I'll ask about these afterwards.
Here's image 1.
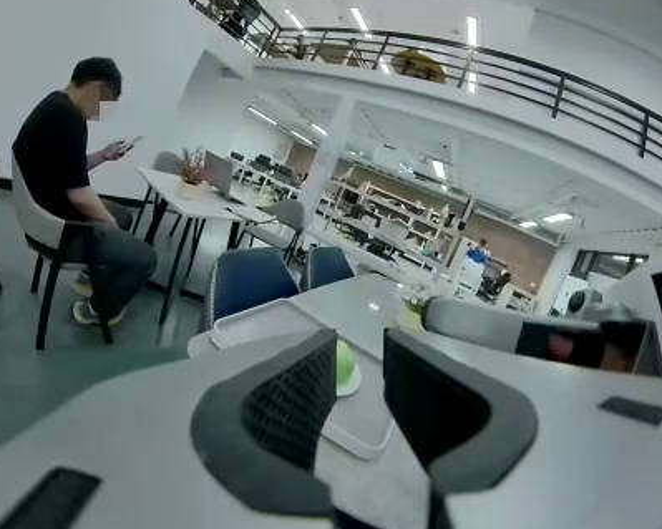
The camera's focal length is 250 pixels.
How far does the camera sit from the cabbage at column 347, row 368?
About 0.50 m from the camera.
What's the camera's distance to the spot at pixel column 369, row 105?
The depth is 3.02 m.
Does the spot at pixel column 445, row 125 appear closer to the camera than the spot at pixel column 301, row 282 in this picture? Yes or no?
no
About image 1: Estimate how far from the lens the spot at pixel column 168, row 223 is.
I'd estimate 2.49 m.
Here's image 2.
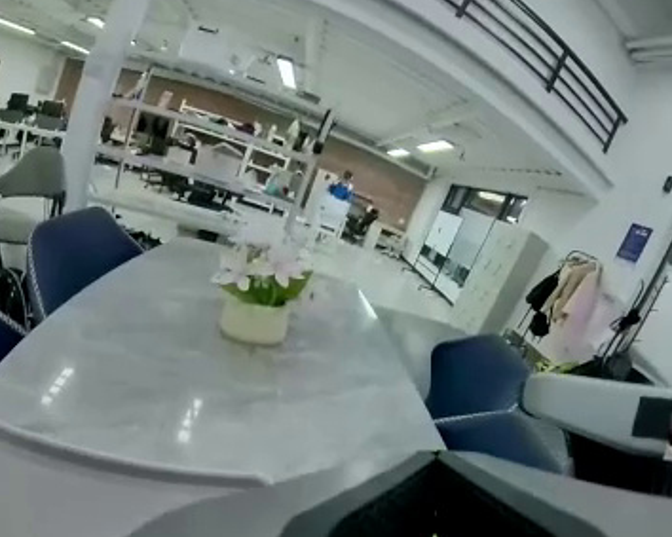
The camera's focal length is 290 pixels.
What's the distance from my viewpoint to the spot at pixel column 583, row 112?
The camera is 2.46 m from the spot at pixel column 583, row 112.
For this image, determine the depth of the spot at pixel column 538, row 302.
Around 2.65 m.
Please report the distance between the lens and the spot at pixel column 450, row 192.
I'd estimate 5.65 m.
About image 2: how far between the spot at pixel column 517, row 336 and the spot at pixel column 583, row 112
About 3.00 m.
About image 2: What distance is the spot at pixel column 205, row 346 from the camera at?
It's 0.50 m away.
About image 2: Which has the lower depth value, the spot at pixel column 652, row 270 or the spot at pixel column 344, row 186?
Pretty sure it's the spot at pixel column 652, row 270.
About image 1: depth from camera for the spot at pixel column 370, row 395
Its depth is about 0.50 m.
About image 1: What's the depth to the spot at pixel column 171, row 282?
The spot at pixel column 171, row 282 sits about 1.38 m away.
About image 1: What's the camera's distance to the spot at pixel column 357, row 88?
About 2.90 m.
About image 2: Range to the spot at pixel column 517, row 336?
Estimated at 3.04 m.
